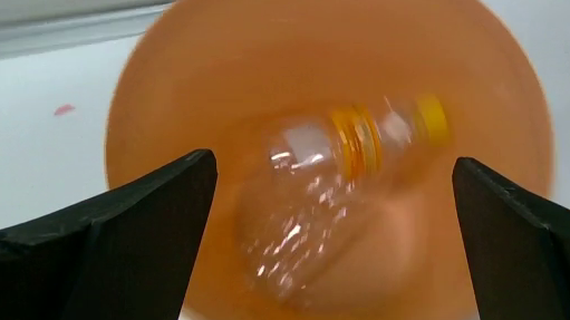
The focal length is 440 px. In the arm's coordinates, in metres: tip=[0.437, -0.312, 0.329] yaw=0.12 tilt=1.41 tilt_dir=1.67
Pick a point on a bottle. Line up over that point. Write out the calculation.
Bottle: pixel (303, 209)
Spot straight below the gripper: (312, 284)
Offset right in the image ~ -0.011 m
Offset up in the image ~ 0.060 m
Image right, in the arm's axes = (cos(yaw), sin(yaw)) = (cos(0.12), sin(0.12)) = (0.993, 0.120)
Image up, in the arm's axes = (-sin(yaw), cos(yaw)) = (-0.120, 0.993)
Move = offset right * image right + offset up * image up = -0.011 * (0.993, 0.120) + 0.060 * (-0.120, 0.993) = (-0.018, 0.058) m
New position = tip + move = (0.437, -0.312) + (-0.018, 0.058) = (0.419, -0.254) m
Distance to move = sqrt((-0.018)**2 + 0.058**2) = 0.061 m
Already lined up (within 0.02 m)? 0.061 >= 0.02, so no
